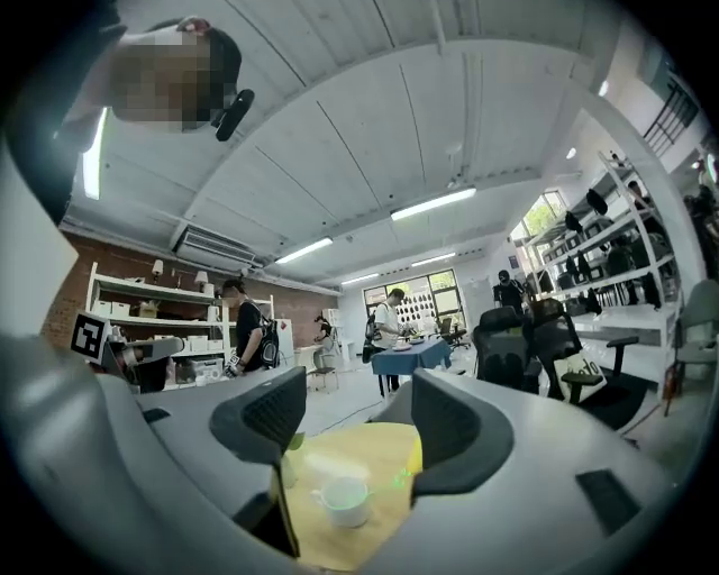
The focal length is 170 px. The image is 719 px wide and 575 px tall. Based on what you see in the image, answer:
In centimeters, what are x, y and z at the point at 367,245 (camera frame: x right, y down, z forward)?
(21.6, -92.8, 392.7)

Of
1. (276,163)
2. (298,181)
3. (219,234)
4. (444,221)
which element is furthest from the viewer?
(444,221)

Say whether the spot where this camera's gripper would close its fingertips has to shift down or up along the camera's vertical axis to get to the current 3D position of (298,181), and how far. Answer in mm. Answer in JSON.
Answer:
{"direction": "up", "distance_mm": 1355}

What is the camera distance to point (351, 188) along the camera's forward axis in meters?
2.150

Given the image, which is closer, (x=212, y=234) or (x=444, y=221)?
(x=212, y=234)

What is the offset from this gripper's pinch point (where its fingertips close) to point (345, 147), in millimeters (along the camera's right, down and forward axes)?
(-136, -1528, 1424)

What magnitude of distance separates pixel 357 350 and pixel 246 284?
13.441ft

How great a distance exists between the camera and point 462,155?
1.673m

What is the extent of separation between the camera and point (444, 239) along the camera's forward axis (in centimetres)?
405.6

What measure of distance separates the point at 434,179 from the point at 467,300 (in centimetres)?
476.3

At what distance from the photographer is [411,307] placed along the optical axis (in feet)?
18.482

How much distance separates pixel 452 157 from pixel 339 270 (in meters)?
4.117

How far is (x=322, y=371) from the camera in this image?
123.28 inches

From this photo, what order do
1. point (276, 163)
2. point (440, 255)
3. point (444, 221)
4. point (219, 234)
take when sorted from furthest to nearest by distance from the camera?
point (440, 255) → point (444, 221) → point (219, 234) → point (276, 163)

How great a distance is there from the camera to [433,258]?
4.652m

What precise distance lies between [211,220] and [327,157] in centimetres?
206.8

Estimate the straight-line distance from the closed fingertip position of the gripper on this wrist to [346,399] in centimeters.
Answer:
317.0

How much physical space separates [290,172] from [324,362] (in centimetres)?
356.0

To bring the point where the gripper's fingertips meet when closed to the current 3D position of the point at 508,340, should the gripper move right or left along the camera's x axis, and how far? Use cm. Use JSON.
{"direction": "right", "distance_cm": 119.3}

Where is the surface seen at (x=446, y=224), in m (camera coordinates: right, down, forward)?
(1.921, -1.330, 3.357)

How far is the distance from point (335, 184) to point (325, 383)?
11.898 ft

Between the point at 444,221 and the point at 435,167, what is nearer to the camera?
the point at 435,167

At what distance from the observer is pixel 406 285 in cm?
575.2

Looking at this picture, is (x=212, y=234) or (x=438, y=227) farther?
(x=438, y=227)

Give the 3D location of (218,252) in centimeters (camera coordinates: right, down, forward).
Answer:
(-242.6, -56.4, 242.0)

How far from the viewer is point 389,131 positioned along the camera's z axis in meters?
1.386

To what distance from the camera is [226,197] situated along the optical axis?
5.838ft
